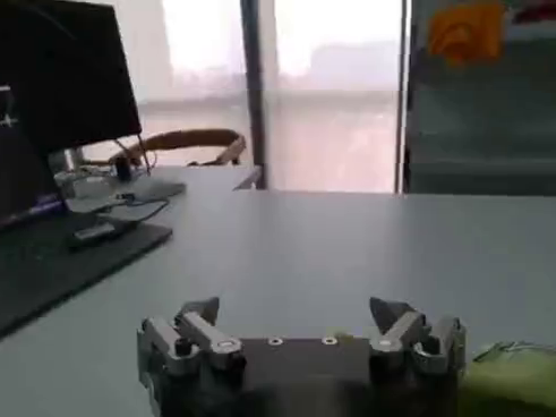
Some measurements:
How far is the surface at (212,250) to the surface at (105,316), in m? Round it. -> 0.17 metres
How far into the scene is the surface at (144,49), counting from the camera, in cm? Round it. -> 194 centimetres
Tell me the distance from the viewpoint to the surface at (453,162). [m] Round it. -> 1.12 metres
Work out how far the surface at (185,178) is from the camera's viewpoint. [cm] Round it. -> 89 centimetres
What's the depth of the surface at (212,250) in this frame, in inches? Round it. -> 20 inches
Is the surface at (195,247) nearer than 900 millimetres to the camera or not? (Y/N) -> Y
